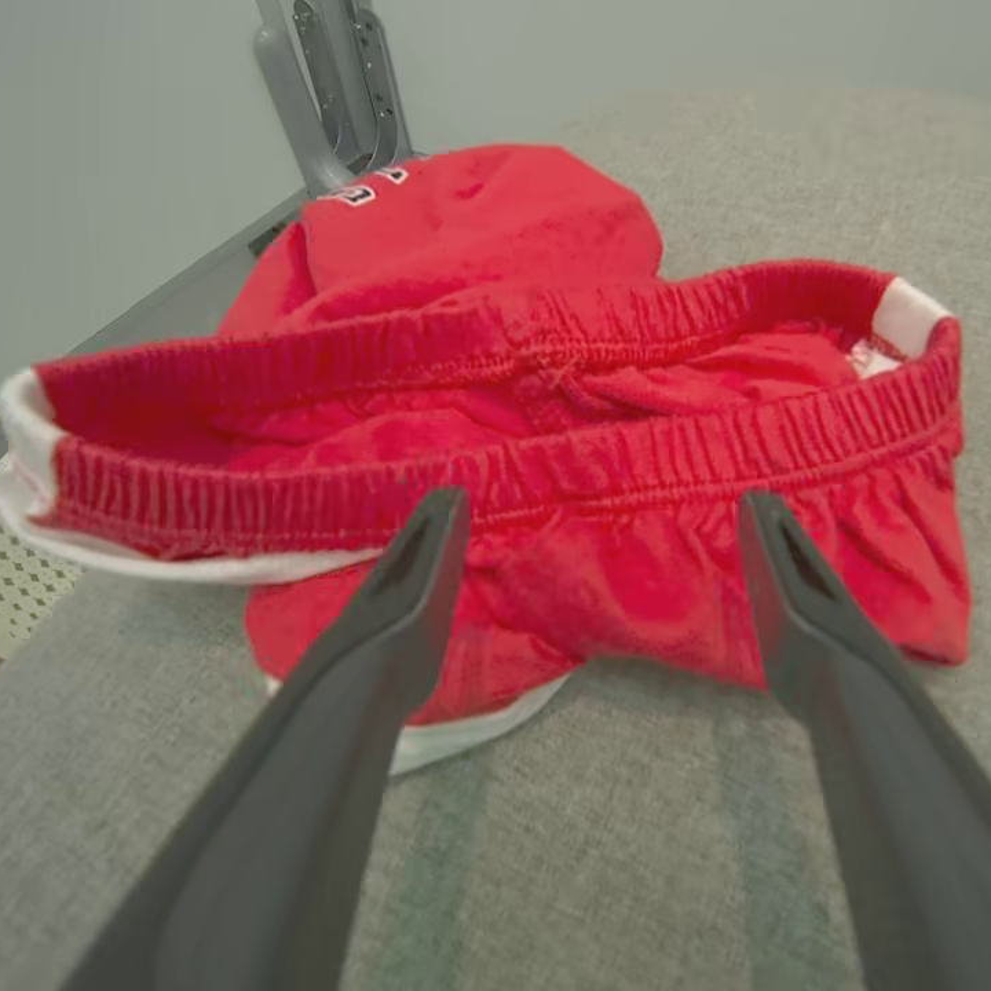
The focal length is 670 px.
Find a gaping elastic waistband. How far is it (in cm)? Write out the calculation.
Location: (526, 468)
Edges: (21, 475), (959, 343)
Span in the image = √((959 − 21)² + (475 − 343)²) = 947 px
True span ≈ 18.5 cm
Distance from the camera = focal length × true span ÷ span in the image = 670 × 18.5 ÷ 947 = 13.1 cm
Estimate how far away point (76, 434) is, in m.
0.128
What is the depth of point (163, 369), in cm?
13.7
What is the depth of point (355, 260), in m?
0.182
